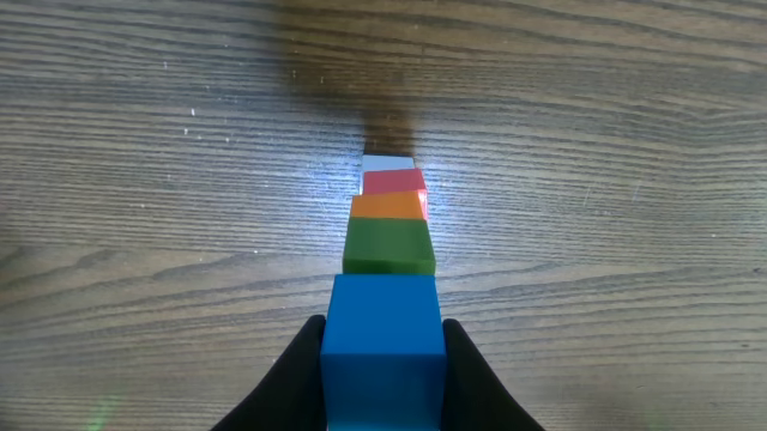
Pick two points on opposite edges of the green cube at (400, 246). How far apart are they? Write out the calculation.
Real size ≈ 2.4 cm
Opposite edges: (346, 245), (432, 247)
Apparent size = √((432 - 346)² + (247 - 245)²) = 86 px
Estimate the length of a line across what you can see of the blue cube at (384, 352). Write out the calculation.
Real size ≈ 2.4 cm
Opposite edges: (321, 352), (445, 352)
Apparent size = 445 - 321 = 124 px
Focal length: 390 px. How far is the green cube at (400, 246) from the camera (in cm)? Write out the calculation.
Distance from the camera = focal length · real size / apparent size = 390 · 2.4 / 86 = 10.9 cm
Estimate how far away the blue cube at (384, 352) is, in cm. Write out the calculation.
Distance from the camera = focal length · real size / apparent size = 390 · 2.4 / 124 = 7.5 cm
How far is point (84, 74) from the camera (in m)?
0.185
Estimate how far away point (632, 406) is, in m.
0.283
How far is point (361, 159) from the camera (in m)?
0.204
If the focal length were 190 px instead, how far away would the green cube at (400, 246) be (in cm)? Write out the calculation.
Distance from the camera = focal length · real size / apparent size = 190 · 2.4 / 86 = 5.3 cm
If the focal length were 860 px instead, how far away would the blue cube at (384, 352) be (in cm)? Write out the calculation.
Distance from the camera = focal length · real size / apparent size = 860 · 2.4 / 124 = 16.6 cm
